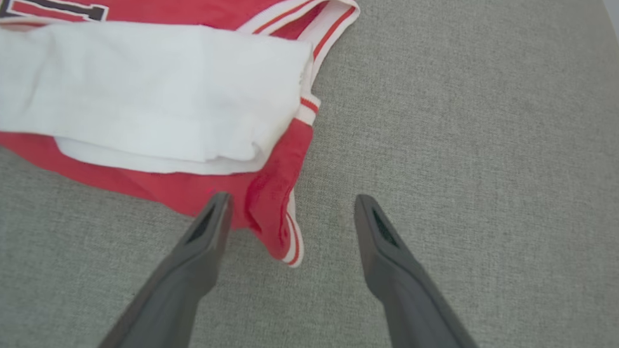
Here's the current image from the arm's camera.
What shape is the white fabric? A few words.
Long and roughly rectangular

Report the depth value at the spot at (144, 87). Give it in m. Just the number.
0.118

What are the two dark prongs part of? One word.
Gripper

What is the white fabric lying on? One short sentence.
The white fabric is on top of a red garment with striped trim.

